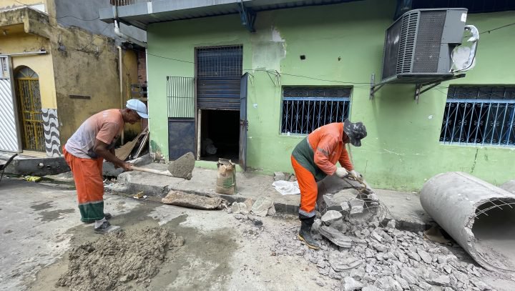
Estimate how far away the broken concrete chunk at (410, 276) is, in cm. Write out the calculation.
Opposite edges: (400, 269), (417, 283)
Physical size ≈ 24.0 cm
Size in the image = √((417 - 400)² + (283 - 269)²) = 22 px
Focal length ≈ 220 px
Distance from the camera = focal length · physical size / size in the image = 220 · 24.0 / 22 = 240.0 cm
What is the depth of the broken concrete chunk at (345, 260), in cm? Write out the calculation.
Opposite edges: (328, 256), (363, 263)
Physical size ≈ 41.6 cm
Size in the image = √((363 - 328)² + (263 - 256)²) = 36 px
Distance from the camera = focal length · physical size / size in the image = 220 · 41.6 / 36 = 254.2 cm
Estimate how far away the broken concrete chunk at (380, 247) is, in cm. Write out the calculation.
Opposite edges: (371, 246), (387, 248)
Physical size ≈ 19.8 cm
Size in the image = √((387 - 371)² + (248 - 246)²) = 16 px
Distance from the camera = focal length · physical size / size in the image = 220 · 19.8 / 16 = 272.2 cm
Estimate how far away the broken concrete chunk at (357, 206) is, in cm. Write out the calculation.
Opposite edges: (349, 204), (364, 204)
Physical size ≈ 22.7 cm
Size in the image = 364 - 349 = 15 px
Distance from the camera = focal length · physical size / size in the image = 220 · 22.7 / 15 = 332.9 cm
